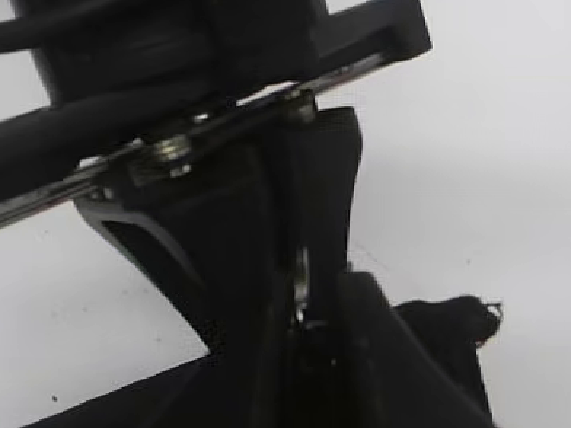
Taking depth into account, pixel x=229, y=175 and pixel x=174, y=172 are 0.010 m apart.
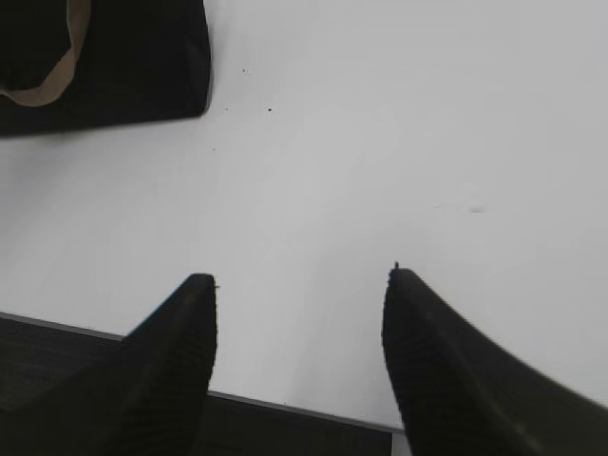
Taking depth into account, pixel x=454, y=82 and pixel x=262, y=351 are 0.310 m apart.
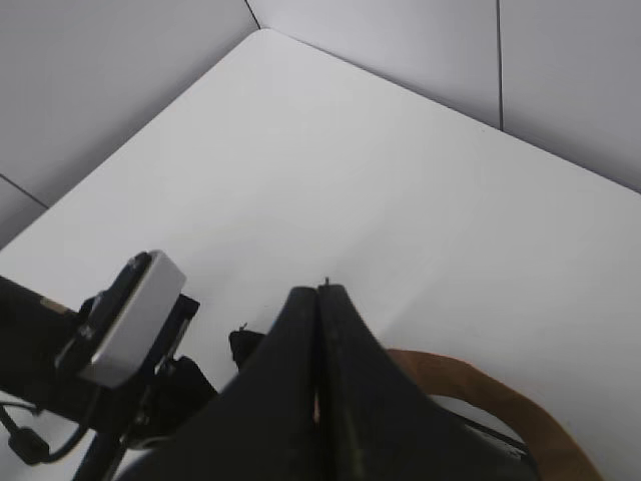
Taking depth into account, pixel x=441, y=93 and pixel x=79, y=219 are 0.439 m apart.
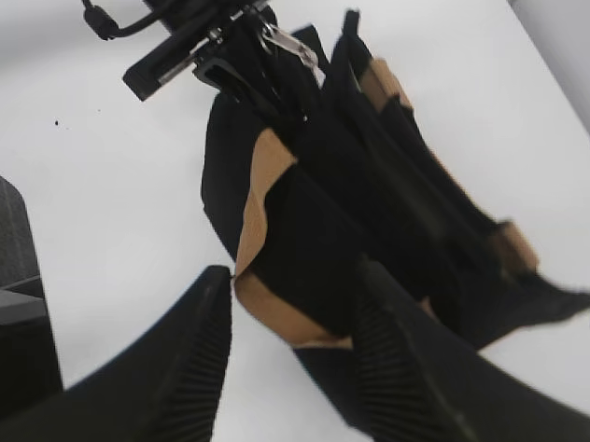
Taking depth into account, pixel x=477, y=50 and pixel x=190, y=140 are 0.318 m apart.
